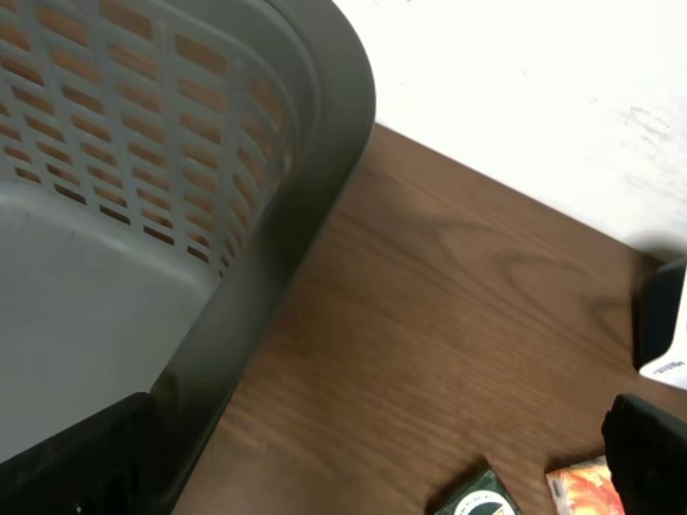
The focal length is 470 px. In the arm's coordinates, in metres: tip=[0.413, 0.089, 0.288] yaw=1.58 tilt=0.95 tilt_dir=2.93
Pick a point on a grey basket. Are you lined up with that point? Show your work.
Grey basket: at (142, 129)
Going straight down, the gripper lands at: (258, 470)
Gap right in the picture ≈ -0.095 m
Gap up in the picture ≈ 0.165 m
Picture right, in the arm's axes = (cos(yaw), sin(yaw)) = (cos(1.58), sin(1.58)) = (-0.009, 1.000)
Picture up, in the arm's axes = (-sin(yaw), cos(yaw)) = (-1.000, -0.009)
Move = gap right · picture right + gap up · picture up = -0.095 · (-0.009, 1.000) + 0.165 · (-1.000, -0.009) = (-0.164, -0.096) m
New position = tip + move = (0.413, 0.089) + (-0.164, -0.096) = (0.249, -0.007) m
Distance to move = √((-0.164)² + (-0.096)²) = 0.190 m
Lined up (within 0.02 m)? 0.190 ≥ 0.02, so no
